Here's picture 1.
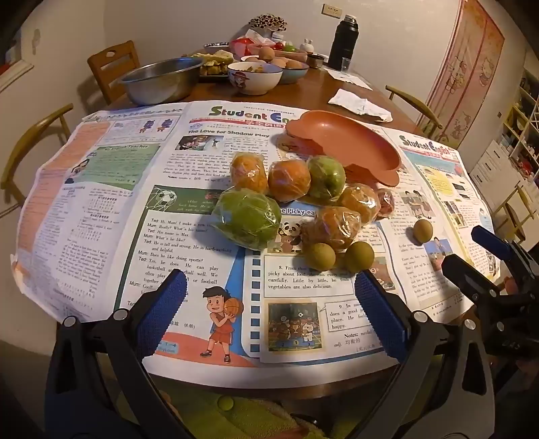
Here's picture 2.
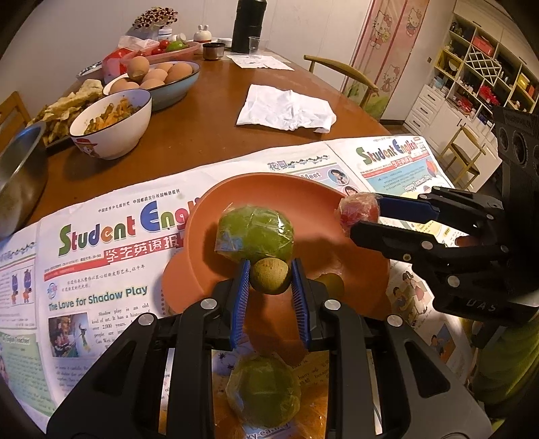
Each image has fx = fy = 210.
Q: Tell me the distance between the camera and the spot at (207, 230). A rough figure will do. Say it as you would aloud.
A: fifteen centimetres
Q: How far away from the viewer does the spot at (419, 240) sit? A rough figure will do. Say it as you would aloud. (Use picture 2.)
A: nine centimetres
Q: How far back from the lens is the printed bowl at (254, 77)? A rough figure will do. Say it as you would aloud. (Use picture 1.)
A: thirty-two centimetres
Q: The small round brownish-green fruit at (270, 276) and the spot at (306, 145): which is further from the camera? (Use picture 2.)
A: the spot at (306, 145)
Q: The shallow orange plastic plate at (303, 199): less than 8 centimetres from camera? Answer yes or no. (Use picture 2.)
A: no
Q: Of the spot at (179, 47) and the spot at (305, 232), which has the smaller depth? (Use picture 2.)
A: the spot at (305, 232)
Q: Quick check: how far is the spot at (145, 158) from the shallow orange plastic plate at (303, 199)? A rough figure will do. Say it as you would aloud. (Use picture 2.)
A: nineteen centimetres
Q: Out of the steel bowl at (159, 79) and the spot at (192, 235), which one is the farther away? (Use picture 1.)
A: the steel bowl at (159, 79)
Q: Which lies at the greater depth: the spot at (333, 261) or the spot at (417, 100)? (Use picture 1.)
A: the spot at (417, 100)
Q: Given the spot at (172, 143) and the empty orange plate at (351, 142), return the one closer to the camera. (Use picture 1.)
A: the spot at (172, 143)
